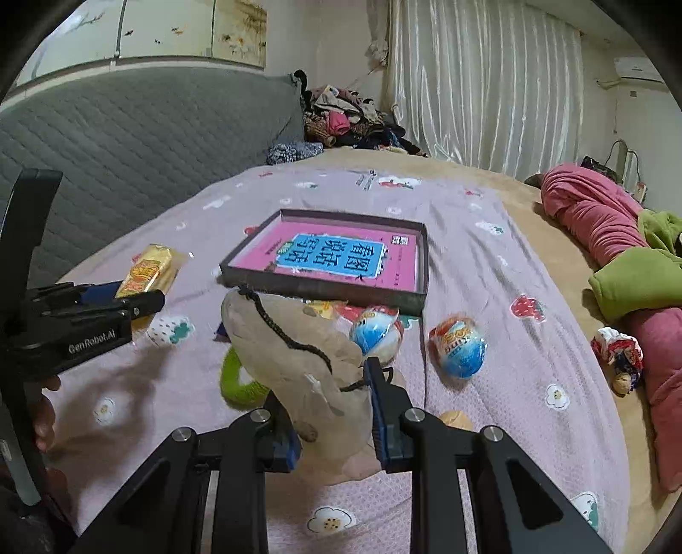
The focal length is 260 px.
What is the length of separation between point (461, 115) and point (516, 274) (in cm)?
237.3

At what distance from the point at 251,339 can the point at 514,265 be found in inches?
19.30

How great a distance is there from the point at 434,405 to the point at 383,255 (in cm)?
28.2

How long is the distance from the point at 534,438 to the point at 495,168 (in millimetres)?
2769

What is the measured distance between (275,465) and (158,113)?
3.391 ft

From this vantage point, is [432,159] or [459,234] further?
[432,159]

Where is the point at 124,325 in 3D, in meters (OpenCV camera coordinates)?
(-0.125, 0.016, 0.114)

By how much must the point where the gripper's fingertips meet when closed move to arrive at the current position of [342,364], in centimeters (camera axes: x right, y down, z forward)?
(0.1, -0.7, -1.3)

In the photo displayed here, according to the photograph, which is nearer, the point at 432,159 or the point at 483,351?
the point at 483,351

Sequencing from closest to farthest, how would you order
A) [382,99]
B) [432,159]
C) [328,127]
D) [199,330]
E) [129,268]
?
[199,330] → [129,268] → [432,159] → [328,127] → [382,99]

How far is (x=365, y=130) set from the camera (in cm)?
164.2

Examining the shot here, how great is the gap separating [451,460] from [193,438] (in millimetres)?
73

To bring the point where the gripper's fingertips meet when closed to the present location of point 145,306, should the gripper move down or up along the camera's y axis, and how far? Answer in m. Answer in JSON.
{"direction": "up", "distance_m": 0.030}

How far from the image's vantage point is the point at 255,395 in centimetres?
20.1

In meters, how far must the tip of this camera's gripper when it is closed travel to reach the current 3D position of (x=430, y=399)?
0.135

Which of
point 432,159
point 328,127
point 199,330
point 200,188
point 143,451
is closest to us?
point 143,451

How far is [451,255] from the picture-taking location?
0.437 m

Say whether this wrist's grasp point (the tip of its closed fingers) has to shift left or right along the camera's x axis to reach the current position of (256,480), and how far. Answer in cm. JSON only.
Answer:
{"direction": "left", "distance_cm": 2.1}

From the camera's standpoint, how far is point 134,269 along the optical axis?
0.594 feet

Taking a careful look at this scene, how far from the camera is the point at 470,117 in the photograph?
1816mm

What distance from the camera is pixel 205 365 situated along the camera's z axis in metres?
0.253

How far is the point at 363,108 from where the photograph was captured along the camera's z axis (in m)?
1.702

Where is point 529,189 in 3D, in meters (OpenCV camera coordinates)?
(1.055, -0.601, 1.071)

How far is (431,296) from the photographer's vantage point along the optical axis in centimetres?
34.8

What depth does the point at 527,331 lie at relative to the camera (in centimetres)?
27.8

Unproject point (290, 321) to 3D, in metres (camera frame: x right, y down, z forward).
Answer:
(-0.021, 0.010, 0.110)

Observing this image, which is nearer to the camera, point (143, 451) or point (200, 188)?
point (143, 451)
